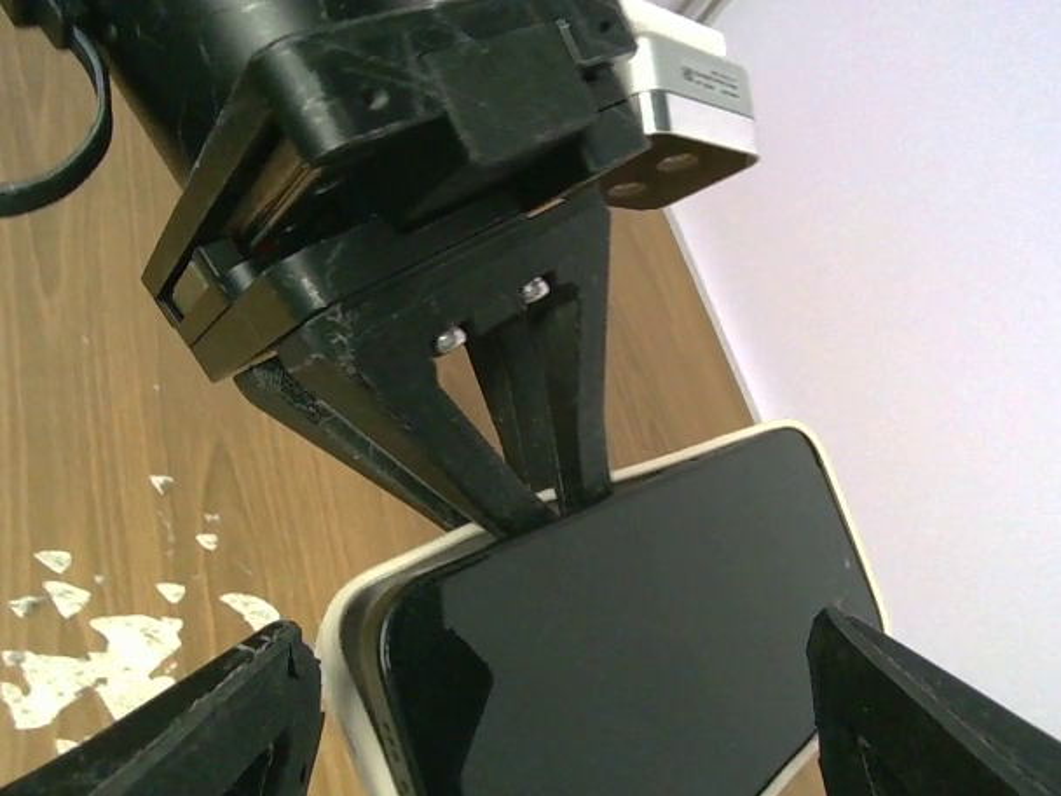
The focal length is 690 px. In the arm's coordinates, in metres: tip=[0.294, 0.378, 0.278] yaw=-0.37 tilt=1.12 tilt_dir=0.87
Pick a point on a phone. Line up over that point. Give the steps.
Phone: pixel (595, 676)
Where the gripper would land: (496, 681)
Gap right in the image: about 0.021 m
Gap up in the image: about 0.003 m
Image right, in the arm's axes = (cos(yaw), sin(yaw)) = (cos(-0.37), sin(-0.37)) = (0.932, -0.362)
Image up, in the arm's axes = (-sin(yaw), cos(yaw)) = (0.362, 0.932)
Move = gap right * image right + gap up * image up = 0.021 * (0.932, -0.362) + 0.003 * (0.362, 0.932) = (0.021, -0.005) m
New position = tip + move = (0.294, 0.378) + (0.021, -0.005) = (0.315, 0.373) m
Distance to move = sqrt(0.021^2 + (-0.005)^2) = 0.022 m
Lined up already (within 0.02 m)? 0.022 >= 0.02, so no
